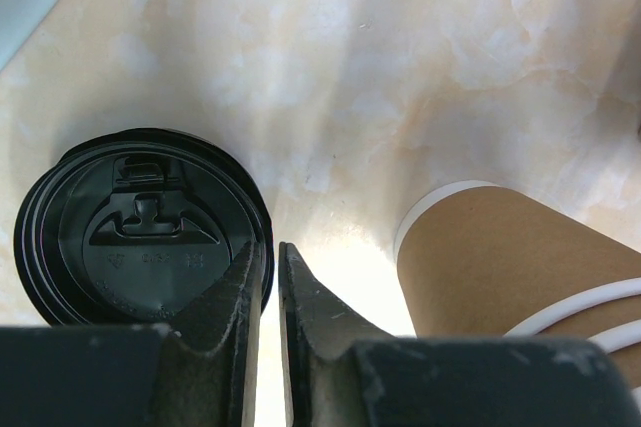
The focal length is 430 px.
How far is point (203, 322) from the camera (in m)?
0.08
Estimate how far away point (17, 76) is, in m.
0.16
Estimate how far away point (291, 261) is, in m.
0.13
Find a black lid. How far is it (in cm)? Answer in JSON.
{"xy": [142, 213], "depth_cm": 16.1}
